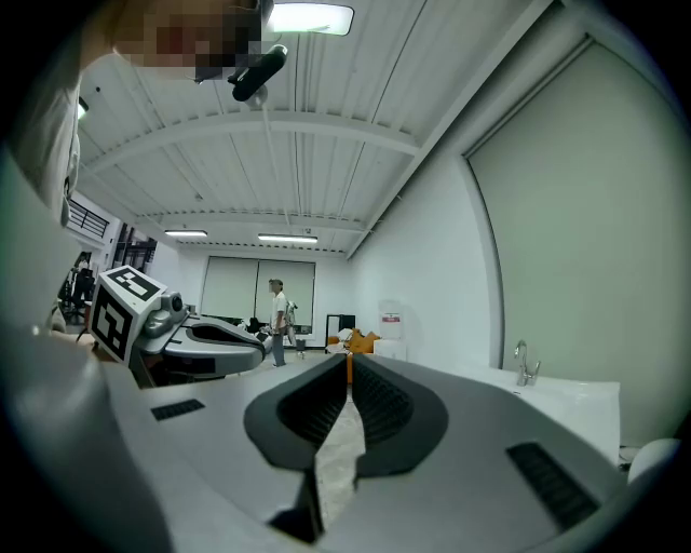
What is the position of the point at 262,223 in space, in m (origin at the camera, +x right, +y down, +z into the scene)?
(-1.624, -0.999, 2.867)

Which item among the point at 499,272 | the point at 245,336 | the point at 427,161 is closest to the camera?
the point at 245,336

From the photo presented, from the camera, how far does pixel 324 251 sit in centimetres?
483.2

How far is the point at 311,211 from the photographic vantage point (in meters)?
2.833

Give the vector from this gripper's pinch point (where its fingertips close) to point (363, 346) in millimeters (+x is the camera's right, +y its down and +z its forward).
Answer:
(299, 1227, 2660)

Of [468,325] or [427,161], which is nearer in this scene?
[468,325]

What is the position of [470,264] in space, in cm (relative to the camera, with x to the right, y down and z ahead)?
(90.5, -7.8, 103.0)

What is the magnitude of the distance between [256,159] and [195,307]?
15.583 feet

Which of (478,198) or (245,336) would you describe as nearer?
(245,336)

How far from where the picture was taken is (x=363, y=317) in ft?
11.513

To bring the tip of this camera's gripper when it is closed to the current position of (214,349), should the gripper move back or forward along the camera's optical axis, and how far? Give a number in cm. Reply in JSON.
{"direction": "forward", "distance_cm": 2.2}

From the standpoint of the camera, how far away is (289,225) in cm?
291.6

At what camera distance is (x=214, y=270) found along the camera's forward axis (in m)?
4.158

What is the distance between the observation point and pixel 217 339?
15.8 cm

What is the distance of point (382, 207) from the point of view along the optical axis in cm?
238.9

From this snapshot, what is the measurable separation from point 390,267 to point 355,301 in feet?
6.873

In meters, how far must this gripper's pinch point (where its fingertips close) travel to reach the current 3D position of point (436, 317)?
1.521

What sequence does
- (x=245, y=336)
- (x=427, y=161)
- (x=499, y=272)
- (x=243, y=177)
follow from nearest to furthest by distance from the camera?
1. (x=245, y=336)
2. (x=499, y=272)
3. (x=427, y=161)
4. (x=243, y=177)

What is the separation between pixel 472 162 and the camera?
1.096m

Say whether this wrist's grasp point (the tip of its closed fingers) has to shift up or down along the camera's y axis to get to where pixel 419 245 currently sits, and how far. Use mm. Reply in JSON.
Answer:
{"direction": "up", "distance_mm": 373}

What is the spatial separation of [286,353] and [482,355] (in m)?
4.378

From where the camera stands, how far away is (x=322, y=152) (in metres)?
1.639

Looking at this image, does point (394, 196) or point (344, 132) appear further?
point (394, 196)

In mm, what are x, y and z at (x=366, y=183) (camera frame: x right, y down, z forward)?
(277, -1298, 2119)

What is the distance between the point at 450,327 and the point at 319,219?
2.760 meters

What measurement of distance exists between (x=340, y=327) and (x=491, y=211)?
12.624ft

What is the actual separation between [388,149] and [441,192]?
2.631 feet
